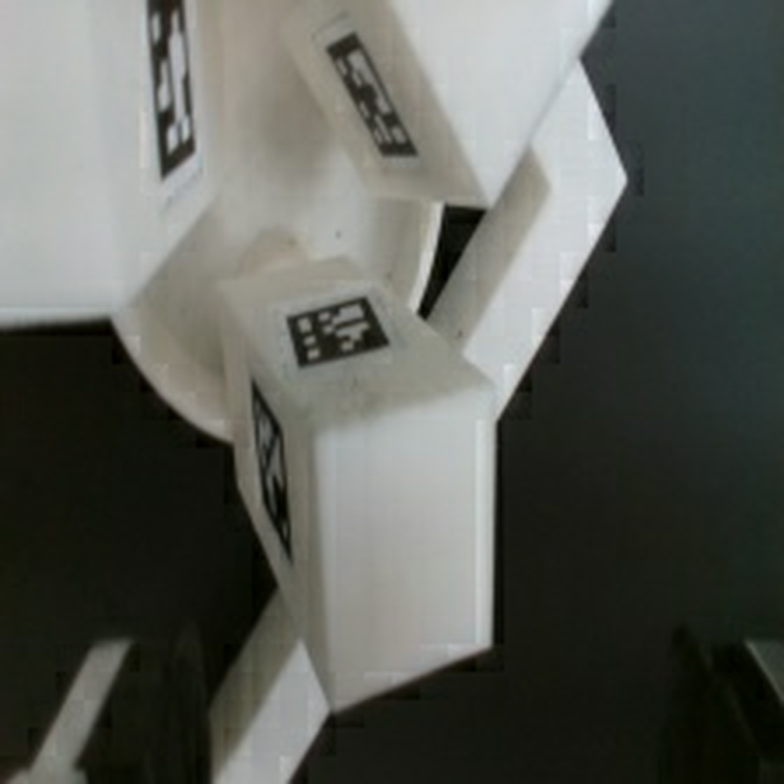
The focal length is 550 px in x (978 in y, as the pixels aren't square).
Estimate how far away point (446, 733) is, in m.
0.253
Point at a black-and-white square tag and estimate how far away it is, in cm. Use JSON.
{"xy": [348, 327], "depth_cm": 12.6}
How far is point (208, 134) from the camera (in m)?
0.136
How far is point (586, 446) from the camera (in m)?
0.238
